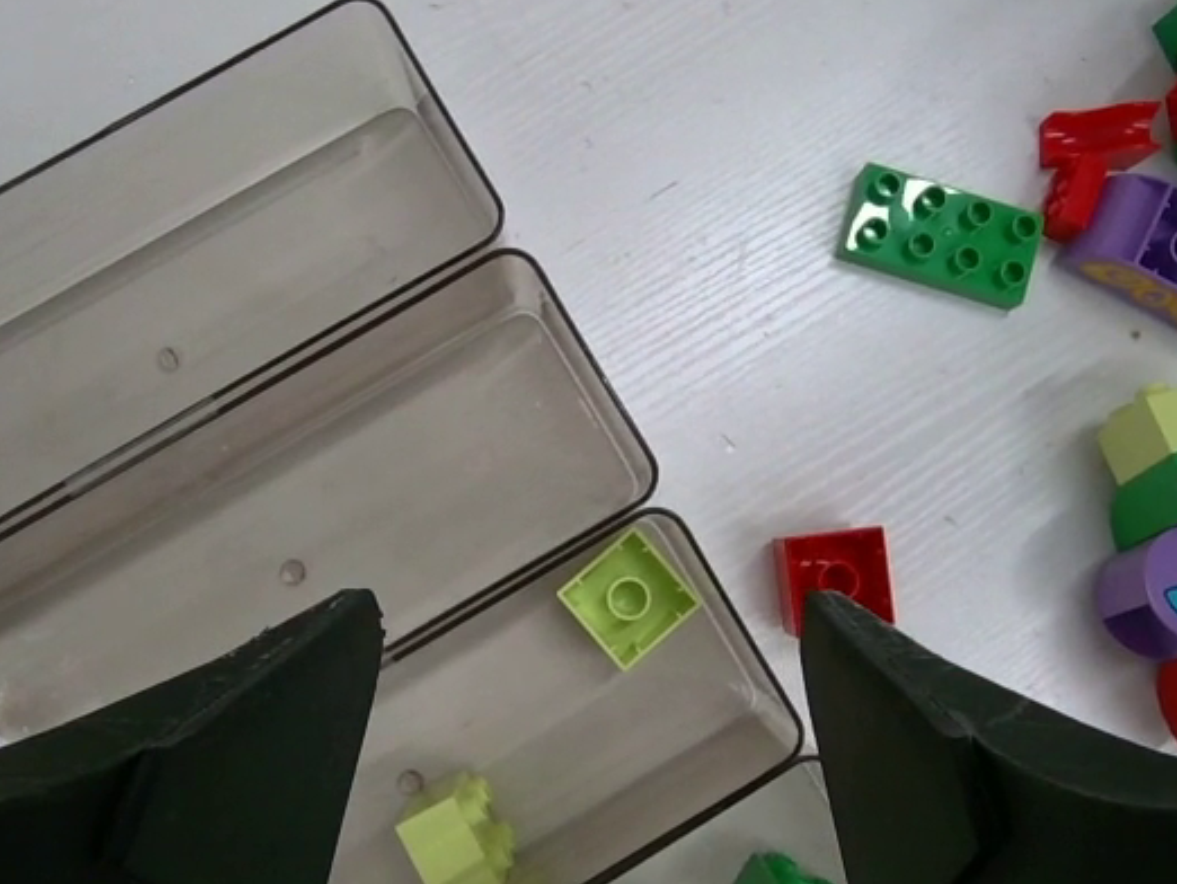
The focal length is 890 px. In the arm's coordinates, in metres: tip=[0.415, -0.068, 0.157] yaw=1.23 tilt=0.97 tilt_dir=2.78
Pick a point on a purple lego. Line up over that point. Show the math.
Purple lego: pixel (1160, 246)
Going straight down, the gripper lands at: (586, 597)
Error right in the picture ≈ 0.188 m
Error up in the picture ≈ 0.112 m
Picture right, in the arm's axes = (cos(yaw), sin(yaw)) = (cos(1.23), sin(1.23)) = (0.334, 0.942)
Picture up, in the arm's axes = (-sin(yaw), cos(yaw)) = (-0.942, 0.334)
Move = error right × picture right + error up × picture up = 0.188 × (0.334, 0.942) + 0.112 × (-0.942, 0.334) = (-0.043, 0.215) m
New position = tip + move = (0.415, -0.068) + (-0.043, 0.215) = (0.372, 0.147) m
Distance to move = √((-0.043)² + 0.215²) = 0.219 m
Lined up before moving (within 0.02 m)? 0.219 ≥ 0.02, so no
